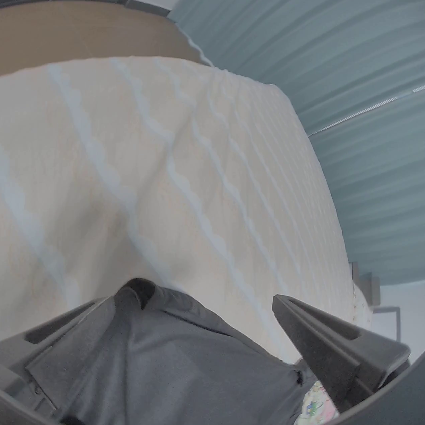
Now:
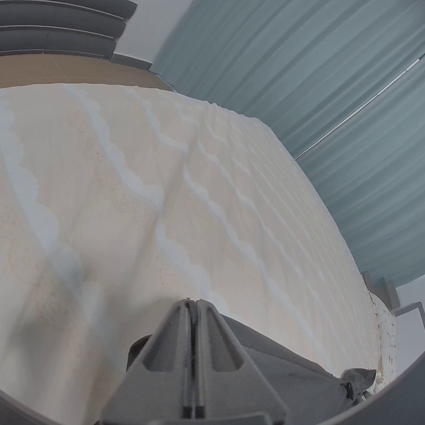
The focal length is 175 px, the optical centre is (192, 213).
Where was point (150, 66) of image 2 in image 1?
[168, 13]
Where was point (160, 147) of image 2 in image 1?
[145, 136]
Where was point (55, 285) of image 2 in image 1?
[45, 276]
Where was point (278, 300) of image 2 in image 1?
[240, 290]
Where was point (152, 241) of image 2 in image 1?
[123, 237]
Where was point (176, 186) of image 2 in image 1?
[155, 180]
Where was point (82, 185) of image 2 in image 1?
[63, 189]
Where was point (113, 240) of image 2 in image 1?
[90, 239]
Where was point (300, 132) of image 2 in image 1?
[320, 108]
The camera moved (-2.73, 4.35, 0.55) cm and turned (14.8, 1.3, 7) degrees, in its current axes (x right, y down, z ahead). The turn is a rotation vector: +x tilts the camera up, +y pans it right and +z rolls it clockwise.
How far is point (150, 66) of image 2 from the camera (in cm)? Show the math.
Same point in image 1: (168, 13)
Lens distortion: too large to triangulate
Depth ~ 154.8 cm
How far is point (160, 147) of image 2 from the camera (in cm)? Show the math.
Same point in image 1: (145, 136)
Lens distortion: too large to triangulate
Depth ~ 18.3 cm
